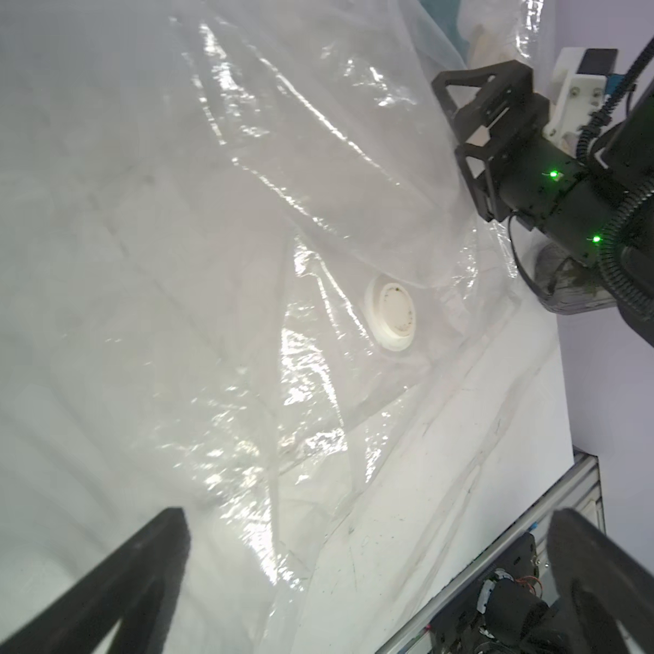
The vacuum bag at [113, 227]: how far in front of the fingers, along the direction the hand points, in centimetres? Digits only. -> 18.6
You're trying to reach the vacuum bag at [113, 227]. Move left or right? -> left
Going by the picture from the wrist, should the gripper shift up or shift down to point at the vacuum bag at [113, 227]? -> up
